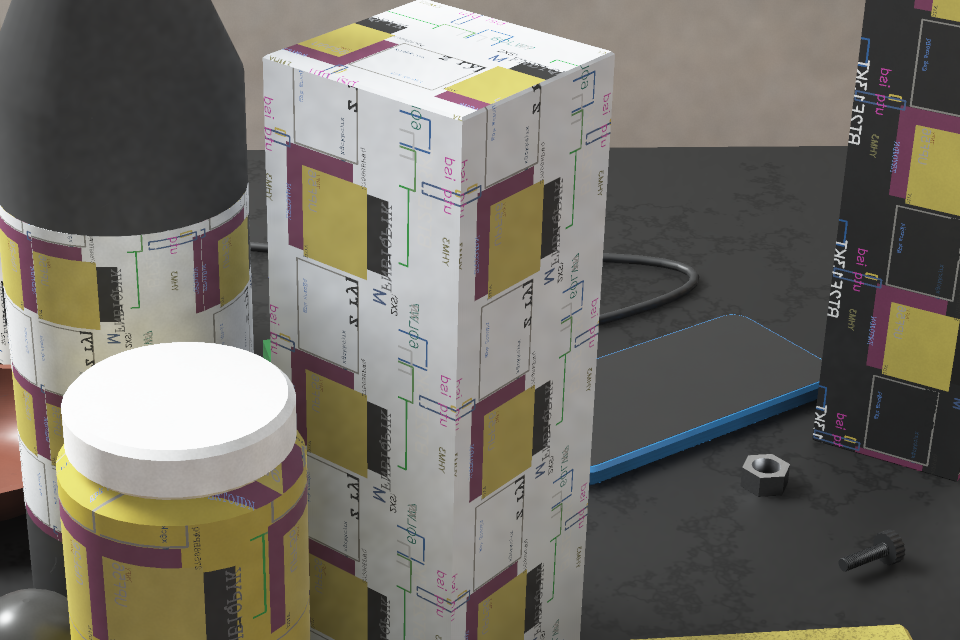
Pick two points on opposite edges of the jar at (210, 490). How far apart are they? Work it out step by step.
Actual size ≈ 6.6 cm
Edge pixels: (58, 494), (307, 489)
Apparent size = sqrt((307 - 58)^2 + (494 - 489)^2) = 249 px
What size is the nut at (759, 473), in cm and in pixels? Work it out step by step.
Actual size ≈ 1.7 cm
Edge pixels: (742, 472), (787, 477)
Apparent size = sqrt((787 - 742)^2 + (477 - 472)^2) = 45 px
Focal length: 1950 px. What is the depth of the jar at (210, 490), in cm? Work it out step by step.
Depth = focal length * actual size / apparent size = 1950 * 6.6 / 249 = 51.7 cm
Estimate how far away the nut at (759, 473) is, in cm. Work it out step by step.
Depth = focal length * actual size / apparent size = 1950 * 1.7 / 45 = 73.7 cm
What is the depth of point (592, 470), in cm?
72.5
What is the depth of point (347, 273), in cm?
54.7
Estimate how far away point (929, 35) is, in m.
0.672
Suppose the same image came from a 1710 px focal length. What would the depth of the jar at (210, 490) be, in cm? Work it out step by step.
Depth = focal length * actual size / apparent size = 1710 * 6.6 / 249 = 45.3 cm
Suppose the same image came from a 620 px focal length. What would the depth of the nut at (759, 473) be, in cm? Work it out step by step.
Depth = focal length * actual size / apparent size = 620 * 1.7 / 45 = 23.4 cm
